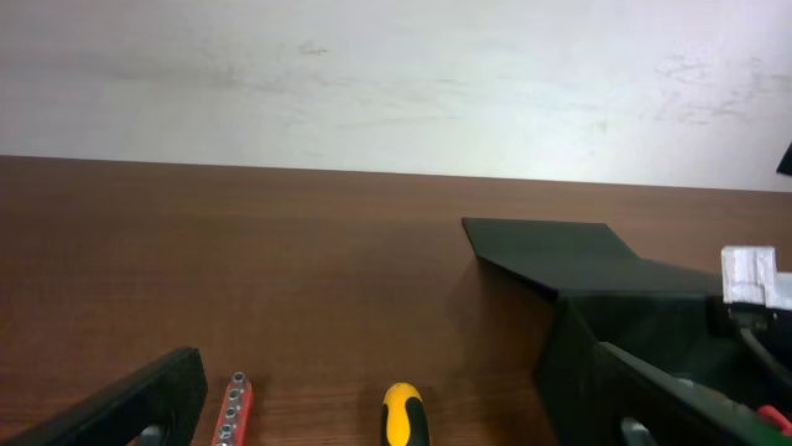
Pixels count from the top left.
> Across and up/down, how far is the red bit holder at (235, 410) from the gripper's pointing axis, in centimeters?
Left by 10.0 cm, down by 14.1 cm
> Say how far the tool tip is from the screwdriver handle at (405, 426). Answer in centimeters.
Approx. 16.2 cm
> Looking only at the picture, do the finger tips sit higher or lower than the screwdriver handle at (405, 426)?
Higher
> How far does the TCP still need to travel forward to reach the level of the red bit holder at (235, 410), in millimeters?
Approx. 101 mm
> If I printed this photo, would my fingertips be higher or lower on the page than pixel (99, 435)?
Higher
